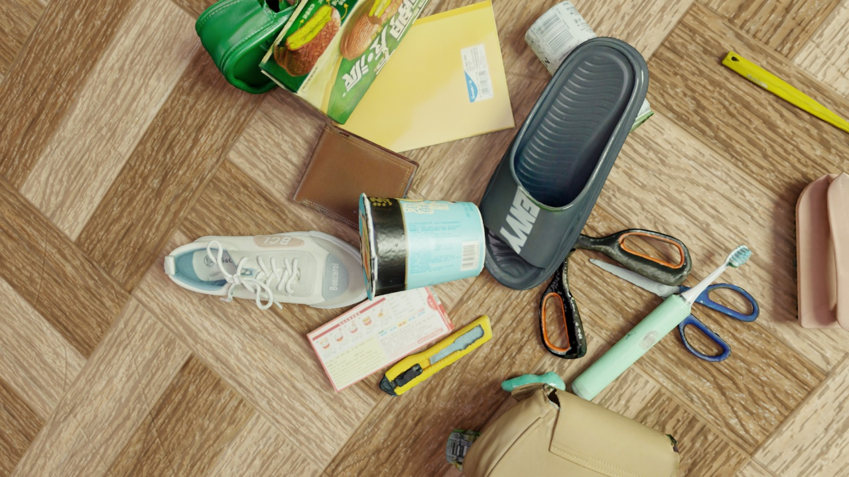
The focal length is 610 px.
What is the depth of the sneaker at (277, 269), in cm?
69.2
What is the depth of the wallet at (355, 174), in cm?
68.9
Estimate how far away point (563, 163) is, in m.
0.55
